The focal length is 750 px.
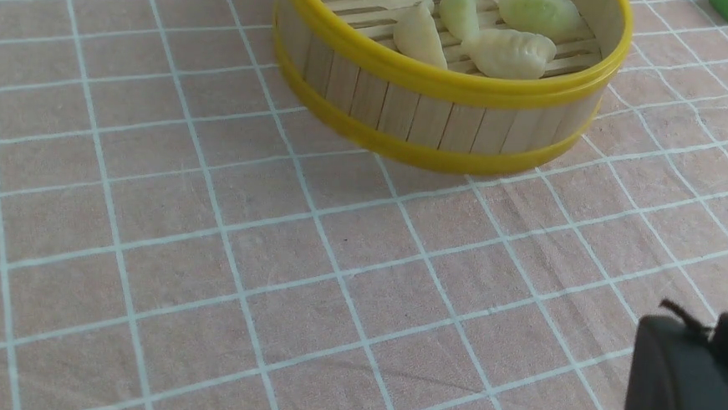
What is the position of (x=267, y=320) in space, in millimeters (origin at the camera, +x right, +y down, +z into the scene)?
(-45, 53, 354)

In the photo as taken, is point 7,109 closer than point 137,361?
No

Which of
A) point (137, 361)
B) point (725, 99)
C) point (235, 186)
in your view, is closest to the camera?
point (137, 361)

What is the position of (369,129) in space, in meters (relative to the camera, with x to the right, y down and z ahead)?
(0.003, -0.043, 0.424)

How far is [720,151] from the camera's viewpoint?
52.0cm

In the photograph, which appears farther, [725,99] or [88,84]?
[725,99]

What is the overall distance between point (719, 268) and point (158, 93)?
0.343 m

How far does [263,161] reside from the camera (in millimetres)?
419

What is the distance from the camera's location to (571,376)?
36.7 centimetres

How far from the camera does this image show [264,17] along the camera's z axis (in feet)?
1.655

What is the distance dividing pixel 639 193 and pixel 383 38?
0.620ft

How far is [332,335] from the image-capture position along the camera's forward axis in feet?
1.166

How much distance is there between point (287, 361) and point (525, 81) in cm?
18.7

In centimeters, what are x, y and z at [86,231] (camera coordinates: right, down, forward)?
(-13.1, 1.2, 36.6)

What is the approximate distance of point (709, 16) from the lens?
0.649m

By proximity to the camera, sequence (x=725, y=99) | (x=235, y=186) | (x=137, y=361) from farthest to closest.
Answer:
(x=725, y=99), (x=235, y=186), (x=137, y=361)

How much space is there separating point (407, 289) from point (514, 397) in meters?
0.073

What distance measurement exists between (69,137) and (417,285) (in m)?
0.195

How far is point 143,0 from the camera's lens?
0.487 m

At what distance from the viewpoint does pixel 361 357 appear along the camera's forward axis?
1.150ft

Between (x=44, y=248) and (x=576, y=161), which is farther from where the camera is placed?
(x=576, y=161)

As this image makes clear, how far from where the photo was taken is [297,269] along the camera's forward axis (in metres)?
0.376

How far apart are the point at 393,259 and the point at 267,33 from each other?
18.9cm
